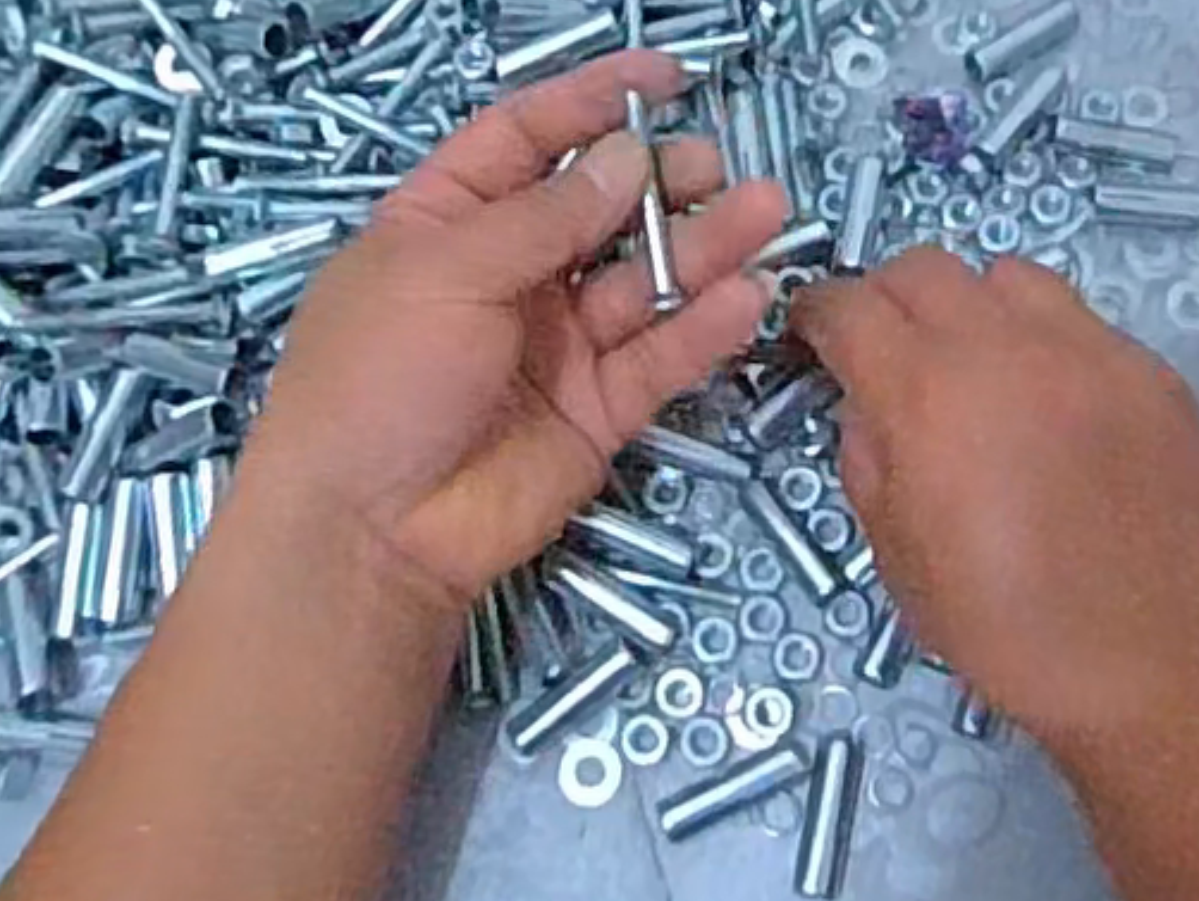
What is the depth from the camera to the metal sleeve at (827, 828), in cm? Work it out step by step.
Edges: (841, 733), (814, 900)
Real size across the line of sight: about 4.4 cm
Size in pixels = sqrt((841 - 814)^2 + (900 - 733)^2) = 169 px
Focal length: about 1400 px
Depth = focal length * real size / size in pixels = 1400 * 4.4 / 169 = 36.4 cm
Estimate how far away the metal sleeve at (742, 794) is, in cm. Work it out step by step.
Edges: (659, 829), (806, 754)
Real size across the line of sight: about 4.3 cm
Size in pixels = sqrt((806 - 659)^2 + (829 - 754)^2) = 165 px
Depth = focal length * real size / size in pixels = 1400 * 4.3 / 165 = 36.5 cm
